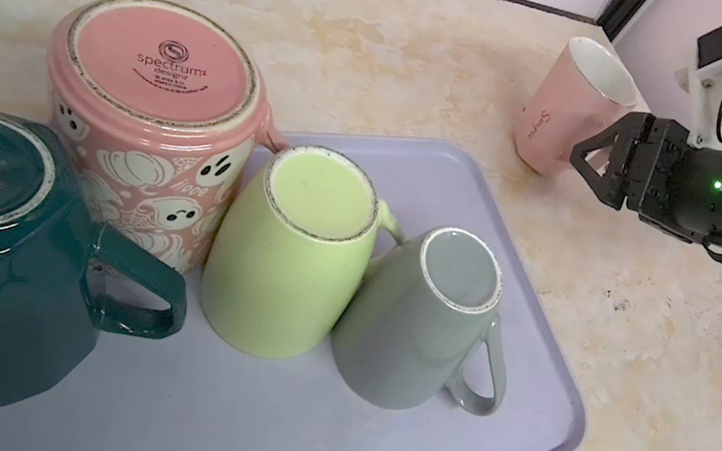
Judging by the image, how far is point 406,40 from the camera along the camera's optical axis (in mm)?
566

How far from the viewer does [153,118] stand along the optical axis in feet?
0.844

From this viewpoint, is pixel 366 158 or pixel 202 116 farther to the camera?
pixel 366 158

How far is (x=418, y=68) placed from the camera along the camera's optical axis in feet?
1.804

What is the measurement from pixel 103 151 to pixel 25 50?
0.181 m

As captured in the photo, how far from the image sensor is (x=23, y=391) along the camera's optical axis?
11.40 inches

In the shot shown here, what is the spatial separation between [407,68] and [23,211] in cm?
38.2

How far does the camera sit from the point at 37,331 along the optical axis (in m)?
0.260

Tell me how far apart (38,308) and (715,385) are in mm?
533

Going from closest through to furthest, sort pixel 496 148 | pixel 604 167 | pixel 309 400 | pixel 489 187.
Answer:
1. pixel 309 400
2. pixel 604 167
3. pixel 489 187
4. pixel 496 148

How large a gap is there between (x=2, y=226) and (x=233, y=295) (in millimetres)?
111

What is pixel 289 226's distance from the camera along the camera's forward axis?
0.885 feet

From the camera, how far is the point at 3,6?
41.4 cm

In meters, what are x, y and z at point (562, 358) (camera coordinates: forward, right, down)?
(0.409, 0.162, 0.099)

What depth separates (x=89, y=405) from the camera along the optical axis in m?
0.302

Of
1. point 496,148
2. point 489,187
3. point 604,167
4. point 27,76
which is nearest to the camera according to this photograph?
point 27,76

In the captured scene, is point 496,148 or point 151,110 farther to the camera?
point 496,148

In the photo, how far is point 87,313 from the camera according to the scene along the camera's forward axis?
28.4cm

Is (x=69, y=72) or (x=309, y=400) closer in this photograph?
(x=69, y=72)

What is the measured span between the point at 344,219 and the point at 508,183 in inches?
10.83

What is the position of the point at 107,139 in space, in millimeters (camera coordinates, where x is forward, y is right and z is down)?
(258, -98, -32)

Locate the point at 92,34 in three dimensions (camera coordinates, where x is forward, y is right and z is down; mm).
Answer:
(270, -107, -75)

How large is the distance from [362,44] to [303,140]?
0.483 ft
